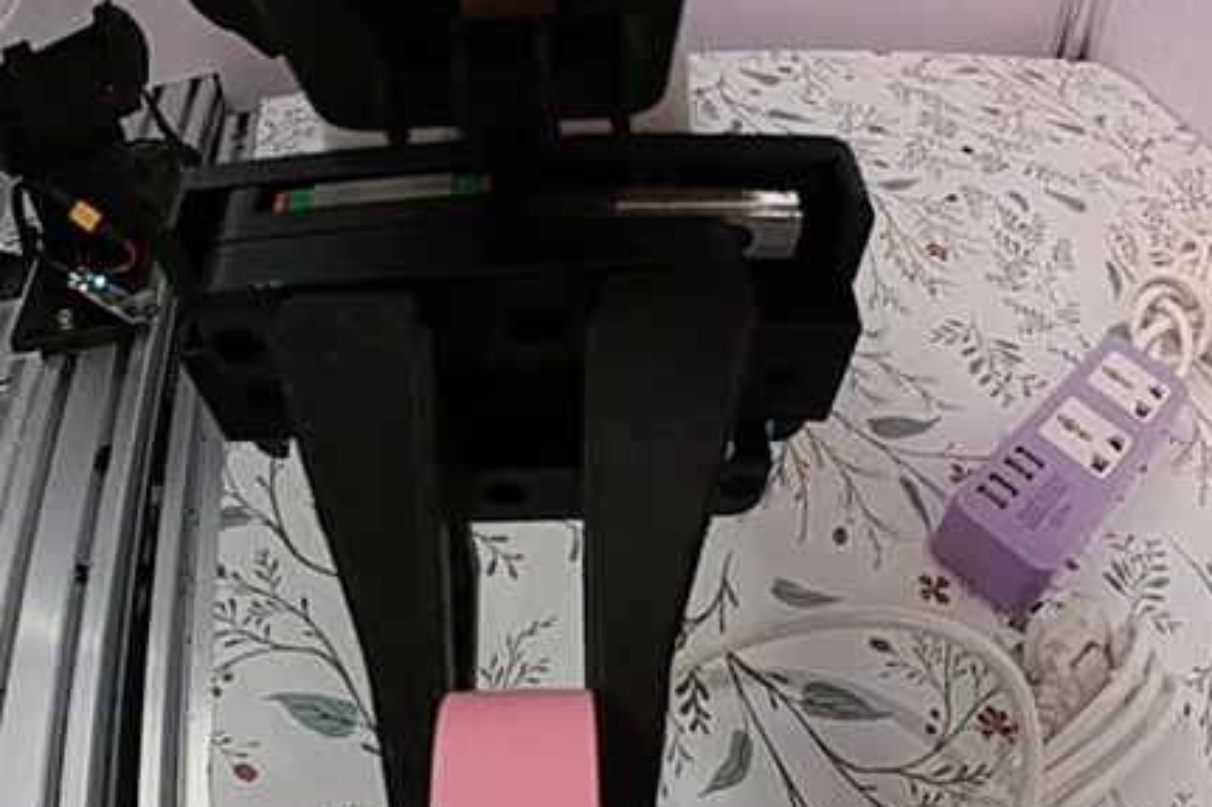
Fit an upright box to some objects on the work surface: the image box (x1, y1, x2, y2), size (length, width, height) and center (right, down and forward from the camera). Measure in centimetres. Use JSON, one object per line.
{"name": "purple power strip", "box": [934, 335, 1190, 616], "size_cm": [15.7, 5.0, 3.1], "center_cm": [19.4, 2.4, 36.9]}

